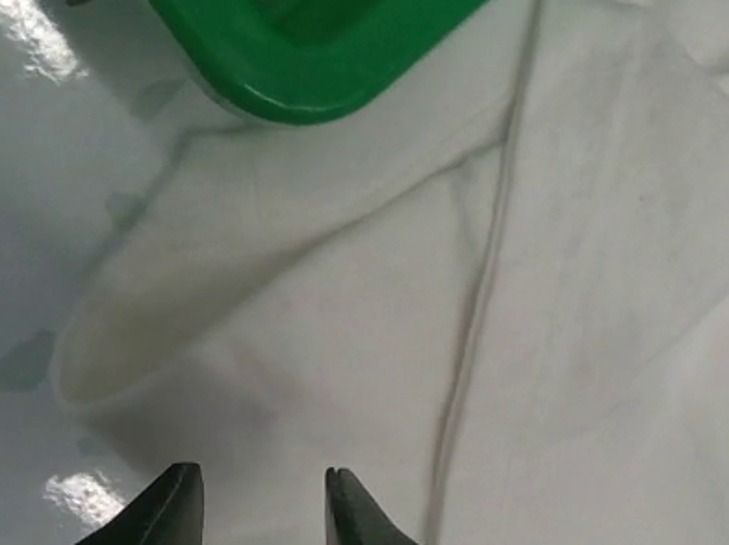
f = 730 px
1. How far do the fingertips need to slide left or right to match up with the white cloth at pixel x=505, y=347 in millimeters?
right: 65 millimeters
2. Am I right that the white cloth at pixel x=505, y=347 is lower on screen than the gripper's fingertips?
no
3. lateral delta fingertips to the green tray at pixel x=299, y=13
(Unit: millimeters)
right: 8 millimeters
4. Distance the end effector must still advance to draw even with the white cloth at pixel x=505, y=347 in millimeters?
roughly 55 millimeters
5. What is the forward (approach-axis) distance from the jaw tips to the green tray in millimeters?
roughly 45 millimeters
